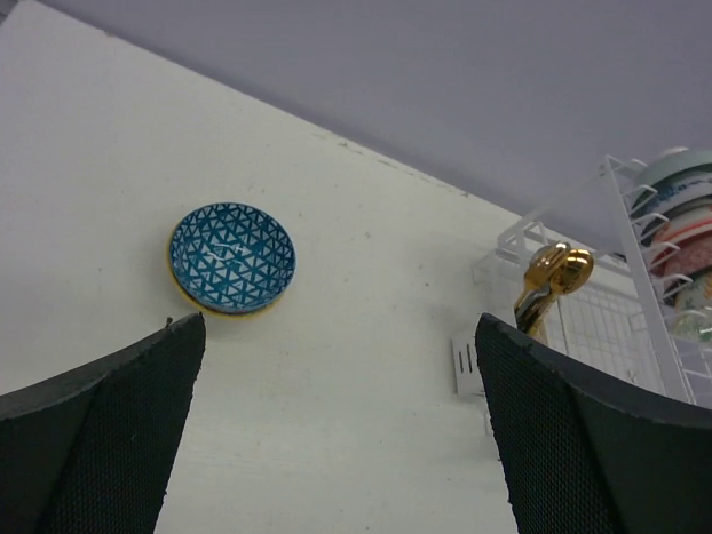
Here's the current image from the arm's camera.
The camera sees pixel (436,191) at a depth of 72.5cm.
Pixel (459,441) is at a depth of 53.7cm.
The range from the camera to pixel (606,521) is 7.3cm.
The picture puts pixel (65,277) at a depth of 40.9cm.
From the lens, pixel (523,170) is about 73.9cm away.
